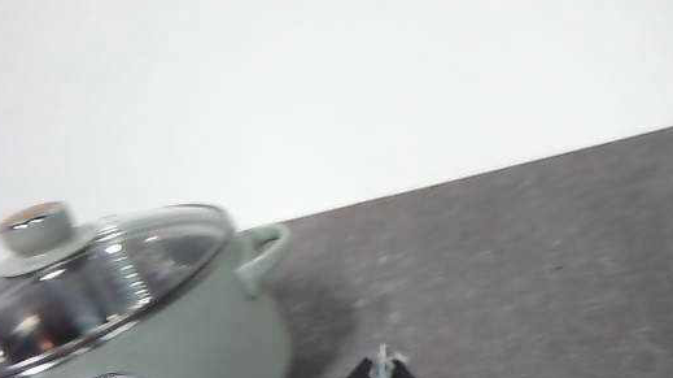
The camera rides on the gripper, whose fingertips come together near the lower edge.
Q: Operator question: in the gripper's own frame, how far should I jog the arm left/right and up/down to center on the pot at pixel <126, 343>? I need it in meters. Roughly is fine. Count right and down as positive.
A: -0.15, 0.09
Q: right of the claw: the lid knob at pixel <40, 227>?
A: No.
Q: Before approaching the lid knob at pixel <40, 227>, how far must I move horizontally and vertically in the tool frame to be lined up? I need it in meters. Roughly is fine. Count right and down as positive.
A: -0.26, 0.07
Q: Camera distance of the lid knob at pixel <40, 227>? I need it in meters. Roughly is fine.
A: 0.45
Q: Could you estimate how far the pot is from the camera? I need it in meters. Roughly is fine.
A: 0.33
